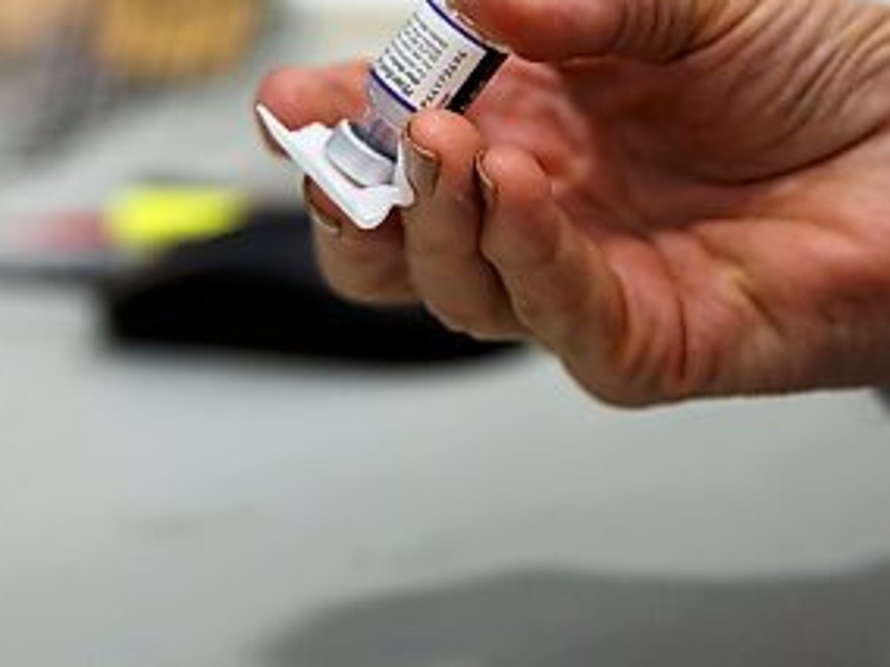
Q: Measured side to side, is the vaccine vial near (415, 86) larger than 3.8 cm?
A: no
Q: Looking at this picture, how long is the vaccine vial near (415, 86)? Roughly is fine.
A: Probably 3 cm.
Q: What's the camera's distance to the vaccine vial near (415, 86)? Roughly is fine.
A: I'd estimate 63 cm.
